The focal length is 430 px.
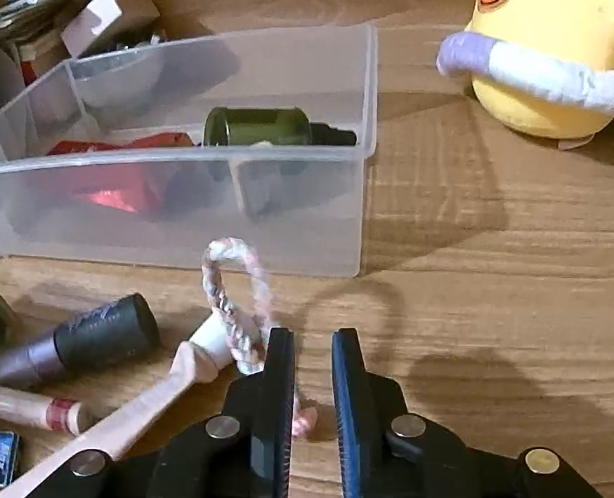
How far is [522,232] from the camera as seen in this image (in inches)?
8.52

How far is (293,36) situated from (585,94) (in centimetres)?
19.1

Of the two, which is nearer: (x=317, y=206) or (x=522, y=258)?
(x=317, y=206)

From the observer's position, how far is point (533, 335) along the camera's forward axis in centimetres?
17.1

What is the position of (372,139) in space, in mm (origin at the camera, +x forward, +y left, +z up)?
(156, -24, 41)

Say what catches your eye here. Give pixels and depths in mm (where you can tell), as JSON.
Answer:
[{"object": "long pink tube", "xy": [117, 423], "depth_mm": 143}, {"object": "braided bracelet", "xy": [213, 278]}, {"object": "clear box", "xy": [174, 218]}, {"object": "dark green bottle", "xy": [266, 129], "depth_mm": 228}, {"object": "wooden desk", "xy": [524, 330], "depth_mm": 174}]

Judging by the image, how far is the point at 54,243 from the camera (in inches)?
8.91

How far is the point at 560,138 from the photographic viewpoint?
0.253m

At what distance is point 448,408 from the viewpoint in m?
0.154

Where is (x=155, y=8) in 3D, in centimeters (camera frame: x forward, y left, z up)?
(37.3, 15.5, 24.4)

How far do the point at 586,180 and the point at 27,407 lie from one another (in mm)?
337

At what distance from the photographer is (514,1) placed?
8.24 inches

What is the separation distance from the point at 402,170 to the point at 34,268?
24.3 centimetres

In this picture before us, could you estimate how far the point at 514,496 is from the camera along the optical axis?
61 millimetres

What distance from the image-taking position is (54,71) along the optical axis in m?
0.288

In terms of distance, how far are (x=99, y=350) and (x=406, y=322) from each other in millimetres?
134

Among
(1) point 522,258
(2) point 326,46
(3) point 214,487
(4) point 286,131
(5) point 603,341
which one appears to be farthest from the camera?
(2) point 326,46

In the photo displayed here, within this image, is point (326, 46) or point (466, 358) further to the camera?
point (326, 46)
